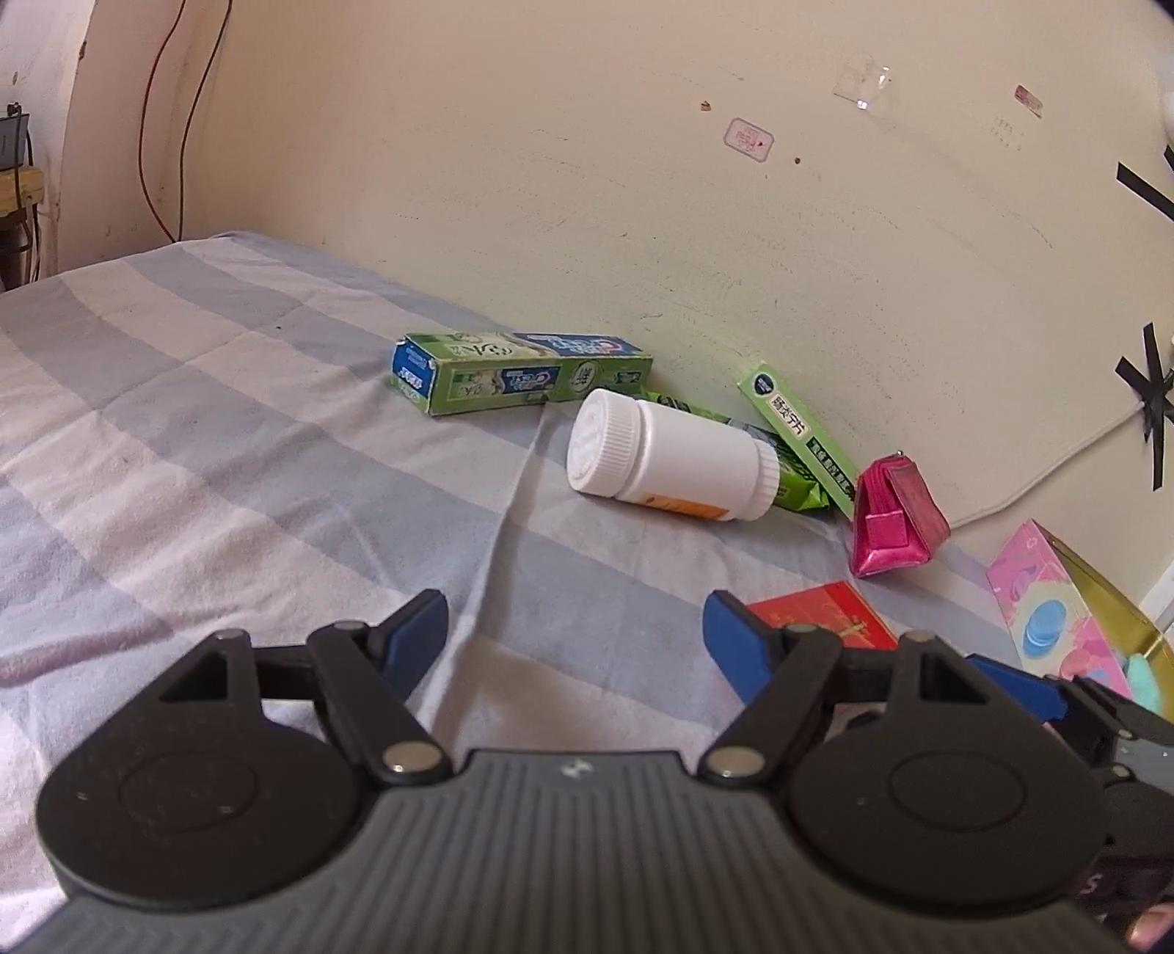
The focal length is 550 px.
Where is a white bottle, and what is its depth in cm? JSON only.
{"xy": [637, 452], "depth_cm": 25.1}
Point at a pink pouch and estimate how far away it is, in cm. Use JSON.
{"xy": [899, 525], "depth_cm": 28.5}
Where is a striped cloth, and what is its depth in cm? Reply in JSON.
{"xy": [210, 452], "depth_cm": 19.3}
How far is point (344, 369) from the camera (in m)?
0.28
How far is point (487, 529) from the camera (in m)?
0.22
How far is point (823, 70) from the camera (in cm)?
28.7
